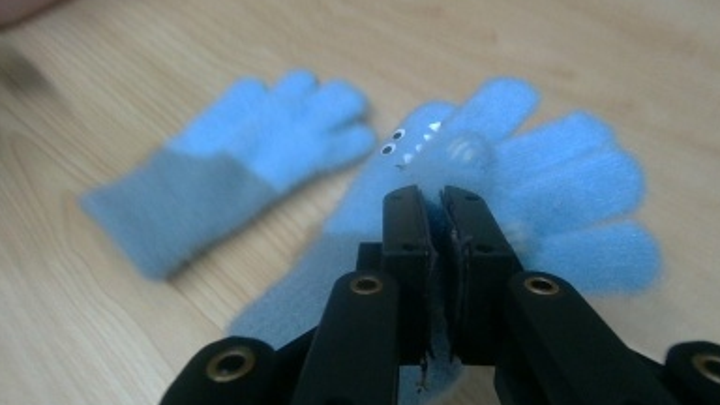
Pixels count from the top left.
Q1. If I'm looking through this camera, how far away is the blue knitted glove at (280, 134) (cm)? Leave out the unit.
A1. 19.5

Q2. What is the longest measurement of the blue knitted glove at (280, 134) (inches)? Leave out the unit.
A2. 5.1

